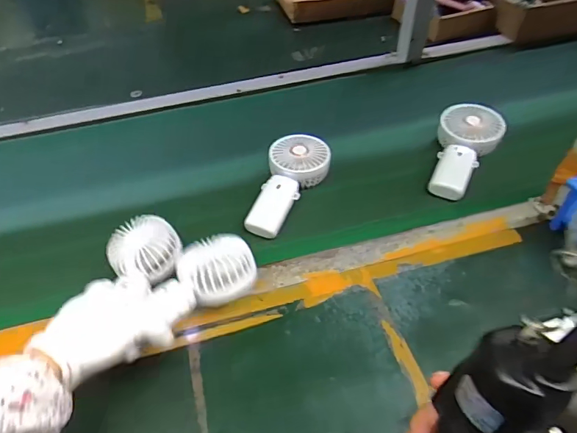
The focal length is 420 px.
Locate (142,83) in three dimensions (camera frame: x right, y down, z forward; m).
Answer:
(-0.357, -0.324, 0.990)

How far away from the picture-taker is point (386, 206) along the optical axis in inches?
25.34

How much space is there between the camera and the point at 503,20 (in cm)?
90.3

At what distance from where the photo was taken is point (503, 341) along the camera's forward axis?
185 mm

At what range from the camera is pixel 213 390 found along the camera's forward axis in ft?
1.394

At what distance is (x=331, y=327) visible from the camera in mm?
474

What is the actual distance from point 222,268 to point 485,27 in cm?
75.6

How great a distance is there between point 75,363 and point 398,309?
33.7cm

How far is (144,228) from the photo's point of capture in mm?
512

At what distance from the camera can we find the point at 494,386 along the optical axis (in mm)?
186

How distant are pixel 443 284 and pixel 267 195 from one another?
0.245 metres

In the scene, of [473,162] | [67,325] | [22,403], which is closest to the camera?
[22,403]

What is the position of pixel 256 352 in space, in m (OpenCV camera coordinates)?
(-0.036, 0.148, 0.455)

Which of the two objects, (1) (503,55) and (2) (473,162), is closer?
(2) (473,162)

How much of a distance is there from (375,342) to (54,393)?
312 mm

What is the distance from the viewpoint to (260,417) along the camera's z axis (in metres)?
0.411

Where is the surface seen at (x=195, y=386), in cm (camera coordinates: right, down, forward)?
(-9.7, 17.6, 42.9)

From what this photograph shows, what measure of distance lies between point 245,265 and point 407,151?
33.8 centimetres

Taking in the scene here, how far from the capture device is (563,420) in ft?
1.040

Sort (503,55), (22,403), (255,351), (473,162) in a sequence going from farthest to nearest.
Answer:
(503,55) > (473,162) > (255,351) > (22,403)

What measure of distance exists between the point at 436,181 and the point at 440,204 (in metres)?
0.033

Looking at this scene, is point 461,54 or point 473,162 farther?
point 461,54

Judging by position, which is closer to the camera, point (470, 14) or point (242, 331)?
point (242, 331)
